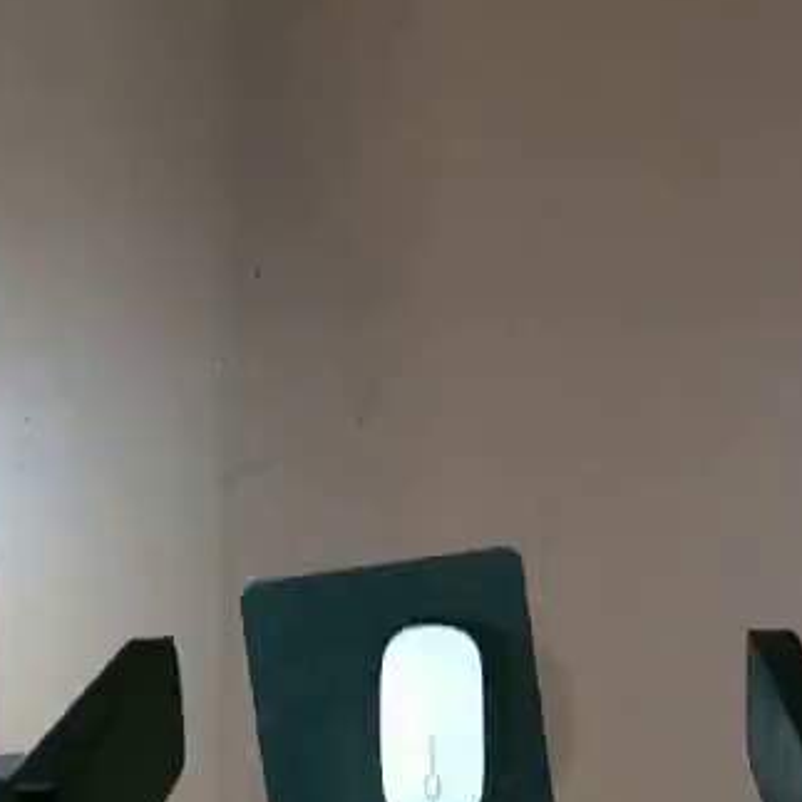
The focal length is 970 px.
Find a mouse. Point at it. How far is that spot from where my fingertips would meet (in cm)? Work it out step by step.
Where the fingertips would meet: pixel (472, 639), depth ≈ 15.6 cm
Mouse: pixel (435, 718), depth ≈ 51.6 cm
Forward = object depth - fingertip depth = 51.6 - 15.6 = 36.0 cm
Right of the fingertips ≈ -3.9 cm
Down from the fingertips ≈ 17.0 cm
Distance = √(forward² + right² + down²) = √(36.0² + (-3.9)² + 17.0²) = 40.0 cm
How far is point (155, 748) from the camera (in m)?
0.130
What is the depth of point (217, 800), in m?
0.554
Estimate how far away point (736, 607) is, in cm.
56.7
